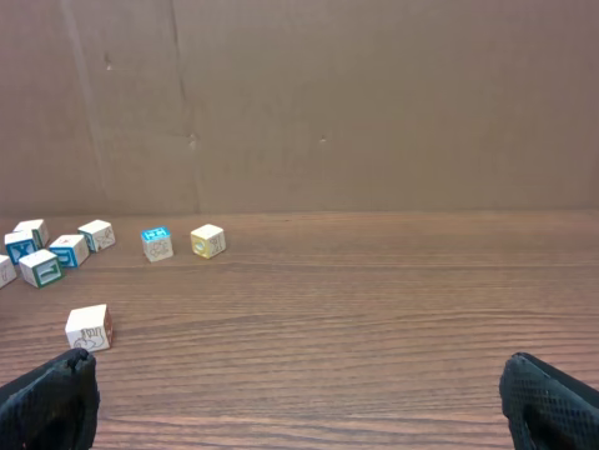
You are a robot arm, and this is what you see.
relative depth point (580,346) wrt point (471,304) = -0.060 metres
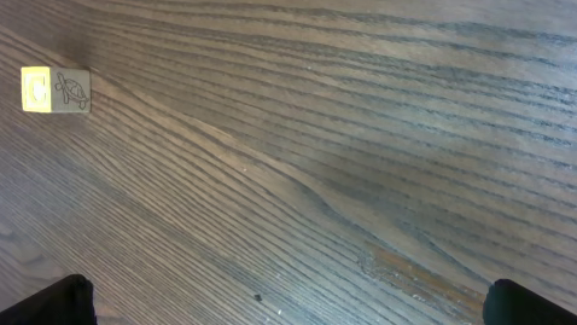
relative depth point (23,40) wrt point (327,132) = 0.099 metres
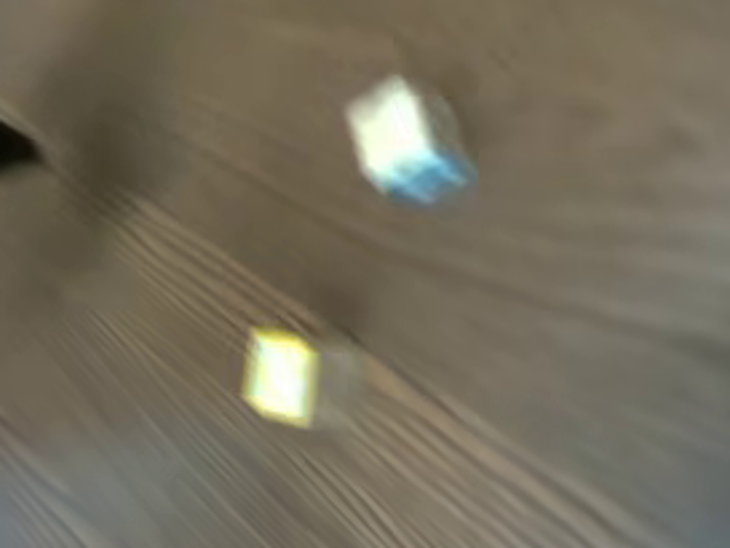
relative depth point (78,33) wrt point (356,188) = 0.165 metres
